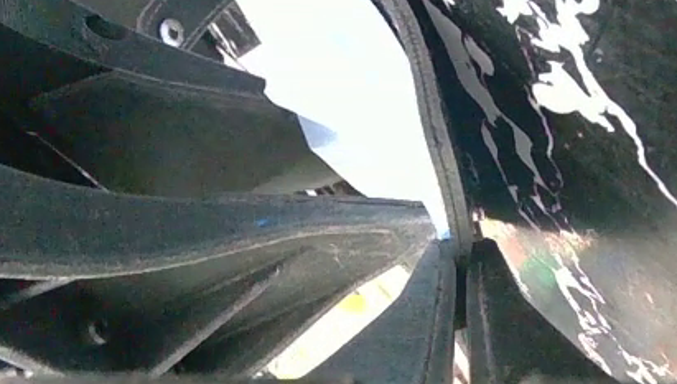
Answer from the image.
<question>Estimate the camera's range to the spot at pixel (116, 81). Use millimeters. A rough figure will do.</question>
<answer>161 millimetres</answer>
<question>Can you see whether the spot at pixel (221, 91) or the spot at pixel (458, 91) is farther from the camera?</question>
<answer>The spot at pixel (221, 91)</answer>
<question>quick check: the spot at pixel (205, 383) or the spot at pixel (430, 356) closer to cam?</question>
<answer>The spot at pixel (205, 383)</answer>
<question>How far is the spot at pixel (74, 220) from me, looking through this camera, in millimeters? A rough figure will do.</question>
<answer>134 millimetres</answer>
<question>Distance of the spot at pixel (9, 223) from the lens, in millimeters? A rough figure will do.</question>
<answer>126 millimetres</answer>
<question>What is the Euclidean distance between the spot at pixel (116, 81) and the spot at pixel (221, 91), in millimeters? A rough figure will do.</question>
<answer>22 millimetres</answer>
